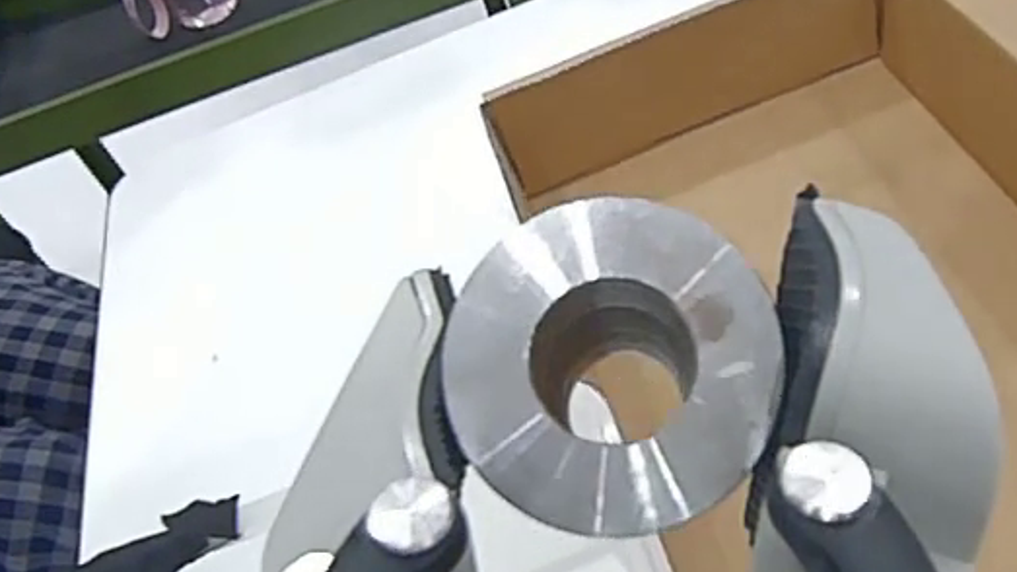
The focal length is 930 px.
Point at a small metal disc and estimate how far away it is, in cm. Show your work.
Location: (582, 283)
Edge pixels: (442, 367), (780, 367)
Apparent span = 780 - 442 = 338 px
True span ~ 3.9 cm
Distance = focal length * true span / apparent span = 930 * 3.9 / 338 = 10.7 cm
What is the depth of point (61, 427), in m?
0.603
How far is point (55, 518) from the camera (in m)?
0.524
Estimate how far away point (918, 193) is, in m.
0.421
